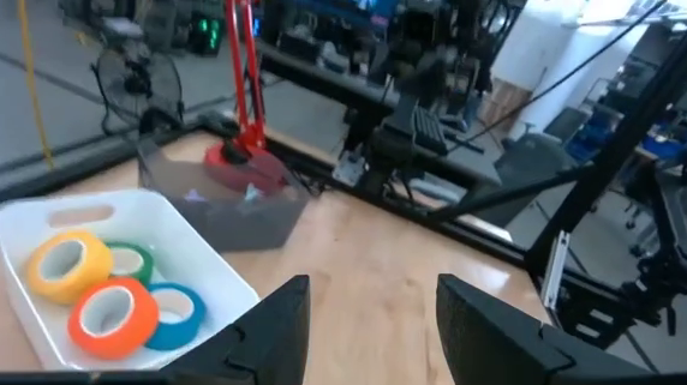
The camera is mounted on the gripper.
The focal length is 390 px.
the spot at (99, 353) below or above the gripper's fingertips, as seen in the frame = below
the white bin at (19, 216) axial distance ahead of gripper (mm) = 201
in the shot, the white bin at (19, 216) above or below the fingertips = above
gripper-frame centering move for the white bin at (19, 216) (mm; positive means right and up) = -270, -50
